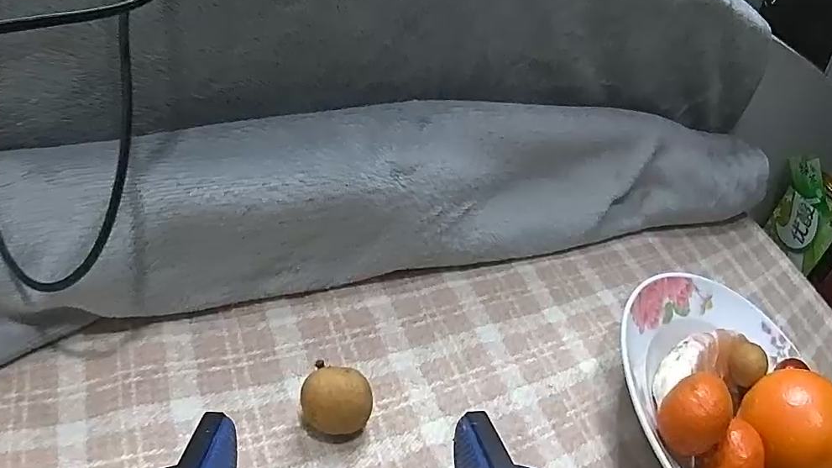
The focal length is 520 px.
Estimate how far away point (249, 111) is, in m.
0.228
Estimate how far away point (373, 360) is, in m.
0.226
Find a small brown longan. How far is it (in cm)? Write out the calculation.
Location: (336, 401)
Opposite edges: (300, 394), (371, 412)
Span in the image = sqrt((371 - 300)**2 + (412 - 394)**2) = 73 px
True span ~ 2.8 cm
Distance from the camera = focal length * true span / span in the image = 520 * 2.8 / 73 = 19.9 cm
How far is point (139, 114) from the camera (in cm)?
20.5
